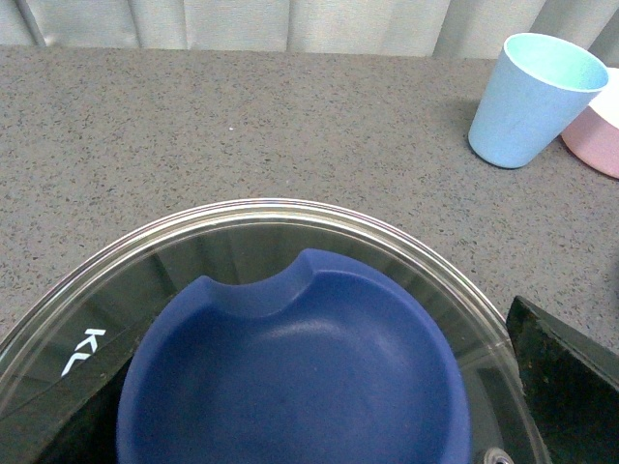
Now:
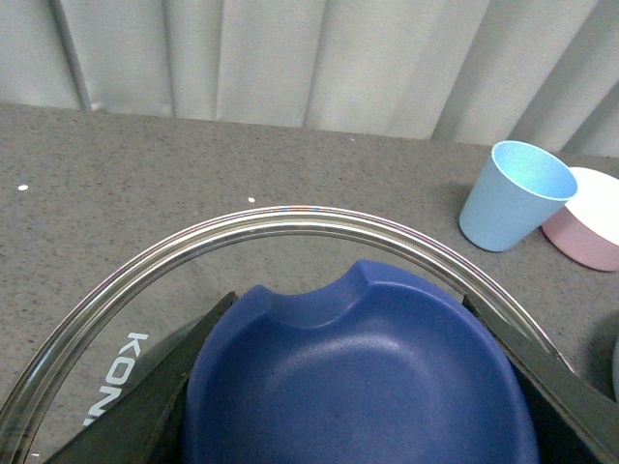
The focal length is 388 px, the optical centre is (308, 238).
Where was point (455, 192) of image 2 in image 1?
[462, 109]
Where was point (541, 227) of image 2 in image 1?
[561, 138]
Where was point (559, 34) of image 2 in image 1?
out of view
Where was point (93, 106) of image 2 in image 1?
[47, 41]
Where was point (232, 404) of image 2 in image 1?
on the gripper
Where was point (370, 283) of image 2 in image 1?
moved
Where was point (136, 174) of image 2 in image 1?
[99, 109]
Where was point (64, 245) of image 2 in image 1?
[18, 187]
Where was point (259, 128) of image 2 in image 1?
[237, 54]
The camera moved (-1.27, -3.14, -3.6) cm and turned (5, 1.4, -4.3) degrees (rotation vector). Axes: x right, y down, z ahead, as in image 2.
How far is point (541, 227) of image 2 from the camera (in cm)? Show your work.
Same point in image 1: (561, 138)
Lens distortion: small
With the camera's turn undone = (561, 138) rotated by (-5, -1.4, 4.3) degrees = (549, 193)
Disparity in y = 193 - 227 = -34 px
Pixels from centre = 193 - 238 = -45 px
Depth = (focal length × move down - pixels from centre × move ahead) / disparity = (388 × (-3.14) - (-45) × (-3.6)) / (-34) = (-1218.32 - 162) / (-34) = -1380.32 / (-34) = 40.6 cm
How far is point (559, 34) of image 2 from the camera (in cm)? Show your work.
Same point in image 1: out of view, so can't triangulate
Depth ≈ 39.8 cm
